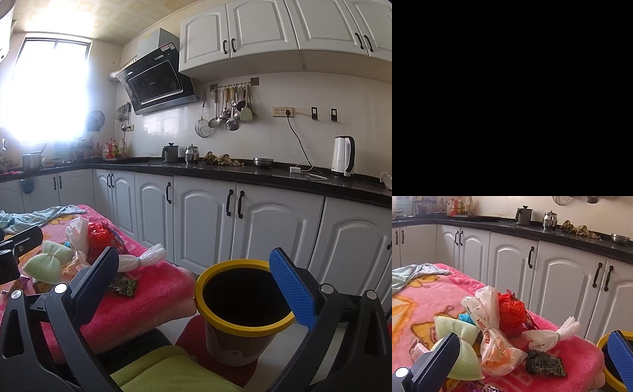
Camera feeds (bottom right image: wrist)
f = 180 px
Out of the point at (458, 267) and the point at (606, 321), closest to the camera is the point at (606, 321).
Between the point at (631, 209) and the point at (417, 217), the one that comes first in depth is the point at (631, 209).
The point at (525, 265) lies at roughly 108.7 cm from the camera.
The camera sees the point at (417, 225) at a depth of 151.7 cm.
Looking through the camera, the point at (482, 307) is about 33.6 cm away.
The point at (417, 217) and the point at (458, 267) sit about 79.9 cm from each other.
The distance of the point at (631, 209) from the point at (606, 321) is about 86.3 cm.
The vector from the point at (482, 307) to the point at (417, 225) has a length of 162.9 cm.
